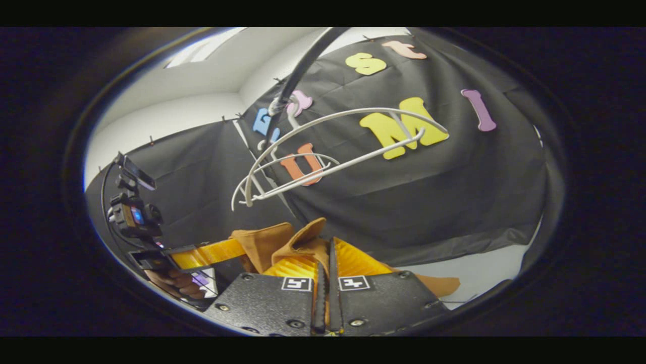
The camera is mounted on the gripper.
(1) Nearer to camera: point (384,202), or point (306,258)?
a. point (306,258) b. point (384,202)
Solution: a
(2) Nearer to camera: point (417,124), or point (217,151)?
a. point (417,124) b. point (217,151)
Solution: a
(3) Nearer to camera: point (417,105), or point (306,86)?
a. point (417,105) b. point (306,86)
Solution: a
(4) What's the depth of point (266,121) in this frame?
a. 1596 millimeters b. 765 millimeters
Solution: b
(5) how far is point (217,151) from point (266,121) in real life
a. 878 millimeters b. 434 millimeters
Solution: b
(6) How long would a straight line from point (417,105) to point (306,86) be?
a. 388 millimeters b. 582 millimeters
Solution: b
(7) Please compute the straight-line distance between point (306,258) and point (417,124).
a. 1946 millimeters b. 727 millimeters c. 1189 millimeters d. 3184 millimeters
Solution: b
